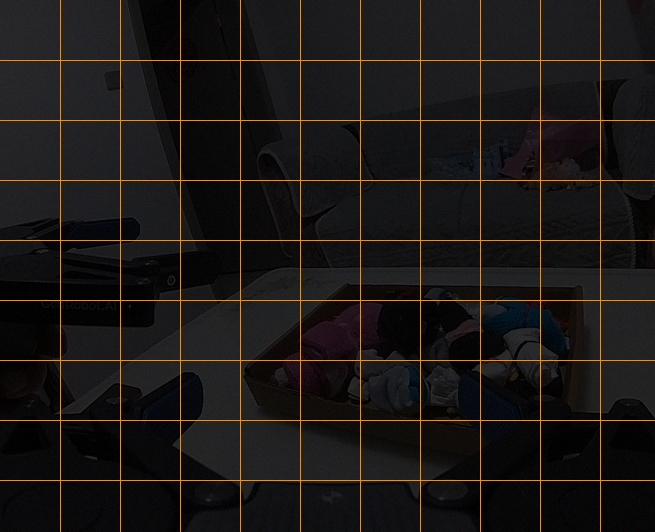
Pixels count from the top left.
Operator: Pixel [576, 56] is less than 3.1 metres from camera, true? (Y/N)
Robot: Y
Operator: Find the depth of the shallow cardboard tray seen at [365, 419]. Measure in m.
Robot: 0.31 metres
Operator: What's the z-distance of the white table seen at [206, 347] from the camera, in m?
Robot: 0.61 metres
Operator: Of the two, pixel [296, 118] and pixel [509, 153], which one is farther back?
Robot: pixel [296, 118]
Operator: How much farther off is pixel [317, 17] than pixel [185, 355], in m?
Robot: 1.23 metres
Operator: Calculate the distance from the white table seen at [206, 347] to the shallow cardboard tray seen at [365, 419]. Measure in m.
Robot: 0.38 metres
